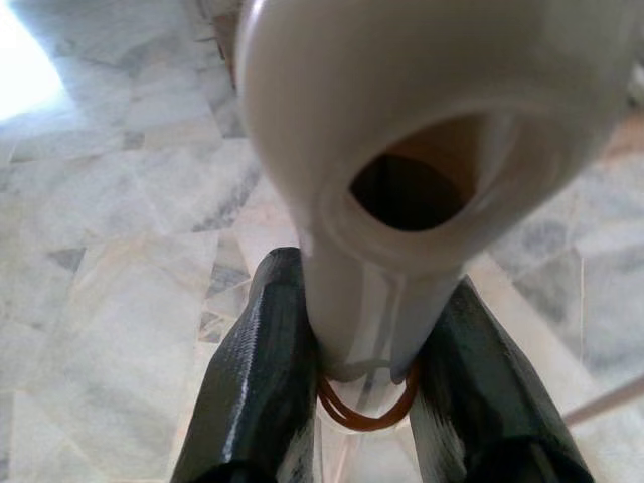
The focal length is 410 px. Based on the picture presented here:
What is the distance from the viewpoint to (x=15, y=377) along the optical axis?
83.5cm

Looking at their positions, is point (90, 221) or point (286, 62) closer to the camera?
point (286, 62)

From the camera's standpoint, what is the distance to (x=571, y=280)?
0.907 metres

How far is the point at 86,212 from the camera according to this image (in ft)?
3.474

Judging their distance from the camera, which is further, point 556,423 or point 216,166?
point 216,166

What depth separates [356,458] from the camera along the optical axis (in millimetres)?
722

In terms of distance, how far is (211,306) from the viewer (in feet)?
2.957

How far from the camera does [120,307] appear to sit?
0.908 m

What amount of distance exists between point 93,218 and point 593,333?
1194mm

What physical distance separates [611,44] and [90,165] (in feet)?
4.343

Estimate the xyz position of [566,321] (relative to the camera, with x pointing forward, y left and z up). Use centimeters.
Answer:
(85.6, -50.1, -17.1)

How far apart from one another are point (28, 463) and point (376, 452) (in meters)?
0.636

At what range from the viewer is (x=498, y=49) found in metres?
0.049

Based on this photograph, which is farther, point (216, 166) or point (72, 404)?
point (216, 166)

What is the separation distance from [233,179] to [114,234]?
0.329 meters

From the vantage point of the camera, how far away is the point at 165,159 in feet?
3.795

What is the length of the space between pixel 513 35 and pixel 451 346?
45 mm

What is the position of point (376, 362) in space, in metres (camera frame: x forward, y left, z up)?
(0.066, -0.008, -0.020)

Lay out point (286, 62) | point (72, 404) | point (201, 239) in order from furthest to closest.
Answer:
1. point (201, 239)
2. point (72, 404)
3. point (286, 62)

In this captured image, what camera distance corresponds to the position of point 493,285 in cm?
90.6

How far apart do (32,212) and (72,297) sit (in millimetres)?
311

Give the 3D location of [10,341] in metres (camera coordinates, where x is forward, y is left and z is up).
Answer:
(0.876, 0.680, -0.218)

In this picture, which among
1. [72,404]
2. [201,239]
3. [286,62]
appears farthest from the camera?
[201,239]
